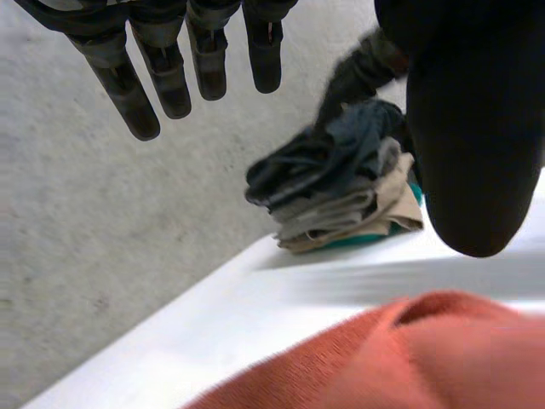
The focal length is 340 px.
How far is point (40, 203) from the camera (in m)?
0.567
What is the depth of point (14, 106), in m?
0.570
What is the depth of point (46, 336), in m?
0.534
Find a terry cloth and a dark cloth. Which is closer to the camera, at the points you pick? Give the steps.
Terry cloth: pixel (388, 152), depth ≈ 52.1 cm
Dark cloth: pixel (312, 164), depth ≈ 43.4 cm
Compare the depths: 43.4 < 52.1
Answer: dark cloth
